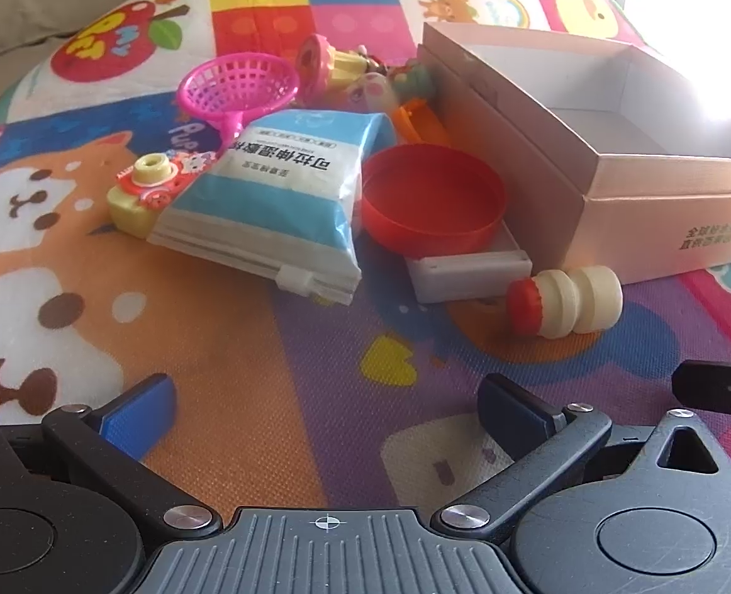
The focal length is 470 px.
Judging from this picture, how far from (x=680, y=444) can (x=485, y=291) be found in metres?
0.115

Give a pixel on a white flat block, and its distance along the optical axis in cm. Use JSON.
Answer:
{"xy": [468, 268], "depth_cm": 18.1}

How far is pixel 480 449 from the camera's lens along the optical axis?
0.476ft

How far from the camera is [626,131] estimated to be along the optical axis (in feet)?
1.058

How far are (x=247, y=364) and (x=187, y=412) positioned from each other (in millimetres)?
29

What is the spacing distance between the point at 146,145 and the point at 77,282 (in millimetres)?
136

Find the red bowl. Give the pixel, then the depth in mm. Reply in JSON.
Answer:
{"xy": [431, 197], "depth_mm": 201}

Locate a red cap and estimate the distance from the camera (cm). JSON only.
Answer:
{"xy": [524, 307], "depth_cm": 16.7}

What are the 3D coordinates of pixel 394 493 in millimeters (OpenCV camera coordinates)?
(10, 59, 133)

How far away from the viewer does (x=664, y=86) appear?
0.269m

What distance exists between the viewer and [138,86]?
34.1 centimetres

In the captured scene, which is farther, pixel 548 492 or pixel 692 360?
pixel 692 360

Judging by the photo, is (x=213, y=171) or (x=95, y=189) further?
(x=95, y=189)

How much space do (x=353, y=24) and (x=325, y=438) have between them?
0.413m

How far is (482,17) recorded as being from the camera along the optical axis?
0.458 m

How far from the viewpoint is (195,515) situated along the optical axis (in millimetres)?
62

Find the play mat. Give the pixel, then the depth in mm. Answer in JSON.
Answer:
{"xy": [211, 328], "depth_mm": 176}

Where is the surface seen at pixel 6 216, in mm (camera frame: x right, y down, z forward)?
(-215, -46, 220)

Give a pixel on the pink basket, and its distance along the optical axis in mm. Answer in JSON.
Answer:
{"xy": [238, 87], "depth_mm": 301}

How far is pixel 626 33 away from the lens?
1.718 ft

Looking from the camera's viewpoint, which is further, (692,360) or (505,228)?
(505,228)

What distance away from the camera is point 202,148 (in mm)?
278

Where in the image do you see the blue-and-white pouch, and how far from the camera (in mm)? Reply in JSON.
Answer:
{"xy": [279, 202], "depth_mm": 169}
